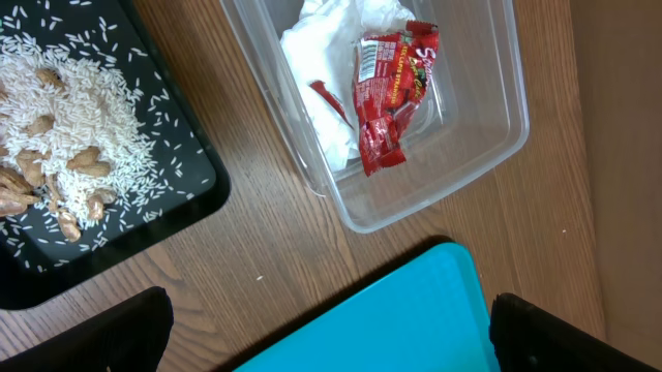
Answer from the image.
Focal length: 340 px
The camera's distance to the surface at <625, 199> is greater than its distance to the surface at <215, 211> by 0.16 metres.
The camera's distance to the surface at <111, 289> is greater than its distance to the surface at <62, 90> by 0.05 metres.
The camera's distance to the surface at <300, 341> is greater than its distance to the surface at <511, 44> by 0.10 metres.
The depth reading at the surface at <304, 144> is 0.31 metres.
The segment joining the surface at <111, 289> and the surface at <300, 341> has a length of 0.20 metres.
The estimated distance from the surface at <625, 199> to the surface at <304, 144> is 0.46 metres.
